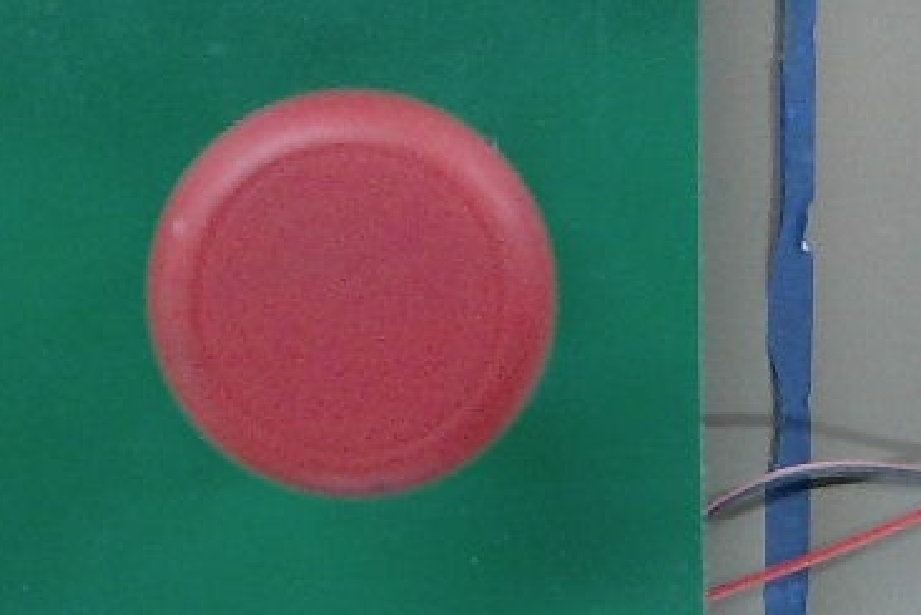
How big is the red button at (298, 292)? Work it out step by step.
Real size ≈ 5.8 cm
Opposite edges: (149, 292), (553, 292)
Size in pixels = 553 − 149 = 404 px
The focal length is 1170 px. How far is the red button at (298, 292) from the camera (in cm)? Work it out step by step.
Distance = focal length × real size ÷ size in pixels = 1170 × 5.8 ÷ 404 = 16.8 cm
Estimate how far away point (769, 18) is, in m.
0.24
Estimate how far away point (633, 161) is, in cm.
17.8
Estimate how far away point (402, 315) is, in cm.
16.0
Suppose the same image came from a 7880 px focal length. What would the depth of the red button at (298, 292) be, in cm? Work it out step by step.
Distance = focal length × real size ÷ size in pixels = 7880 × 5.8 ÷ 404 = 113.1 cm
